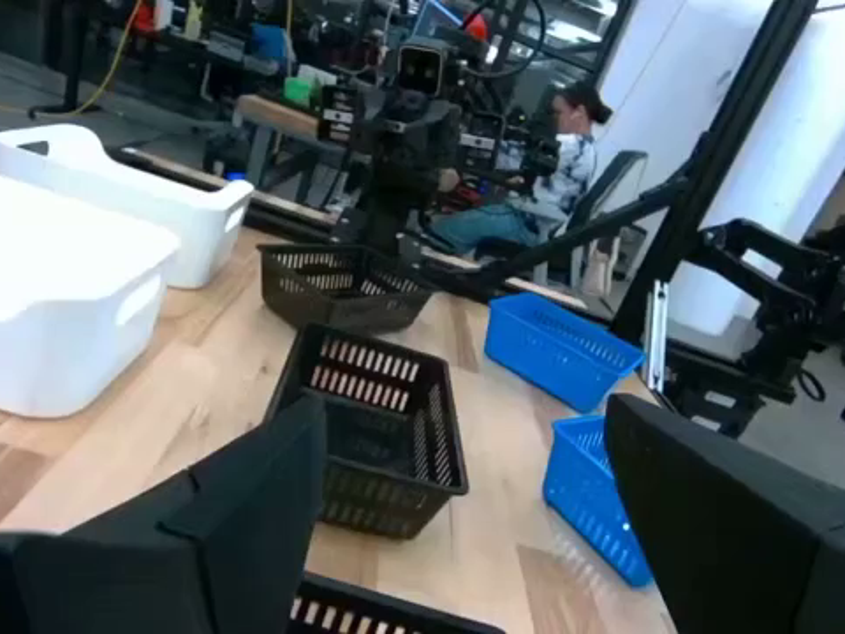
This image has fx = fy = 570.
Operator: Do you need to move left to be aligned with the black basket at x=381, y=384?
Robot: Yes
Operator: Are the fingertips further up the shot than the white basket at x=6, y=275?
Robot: No
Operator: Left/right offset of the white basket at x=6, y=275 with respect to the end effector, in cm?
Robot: Left 30.1 cm
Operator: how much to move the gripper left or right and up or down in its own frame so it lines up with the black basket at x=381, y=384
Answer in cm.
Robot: Left 3.5 cm / down 14.0 cm
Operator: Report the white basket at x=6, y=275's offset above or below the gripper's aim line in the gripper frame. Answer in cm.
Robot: Down 5.0 cm
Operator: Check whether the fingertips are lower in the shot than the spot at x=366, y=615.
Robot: No
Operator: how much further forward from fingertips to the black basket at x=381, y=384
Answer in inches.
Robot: Approx. 11.8 in
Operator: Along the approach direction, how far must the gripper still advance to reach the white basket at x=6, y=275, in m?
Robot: Approx. 0.292 m
